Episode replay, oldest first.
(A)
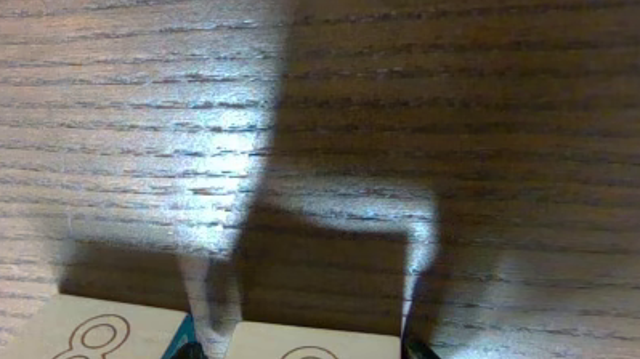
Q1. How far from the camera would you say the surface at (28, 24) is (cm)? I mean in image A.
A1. 7.8

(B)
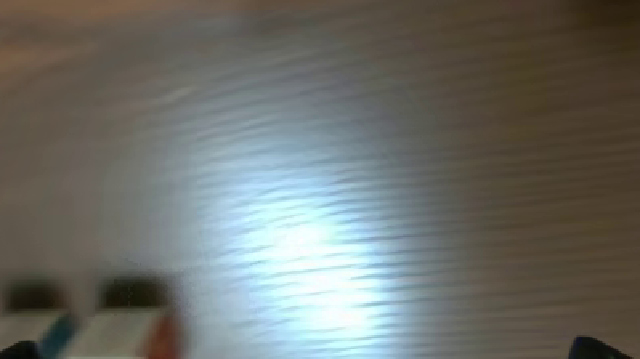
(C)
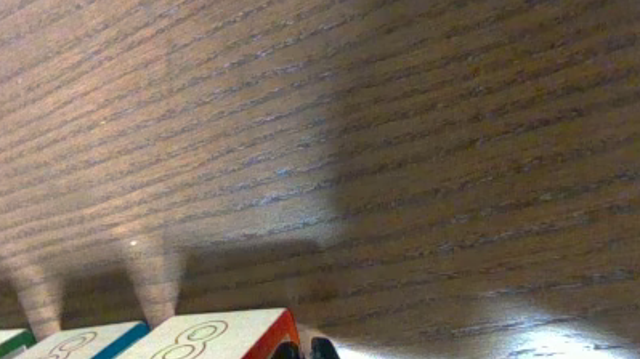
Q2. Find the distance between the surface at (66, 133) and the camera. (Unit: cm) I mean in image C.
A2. 11.6

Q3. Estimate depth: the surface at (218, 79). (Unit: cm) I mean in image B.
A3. 16.0

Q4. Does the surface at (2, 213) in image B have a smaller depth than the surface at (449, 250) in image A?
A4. no

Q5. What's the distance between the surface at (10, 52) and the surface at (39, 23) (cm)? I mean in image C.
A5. 1.2

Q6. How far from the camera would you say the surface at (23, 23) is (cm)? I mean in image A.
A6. 7.8

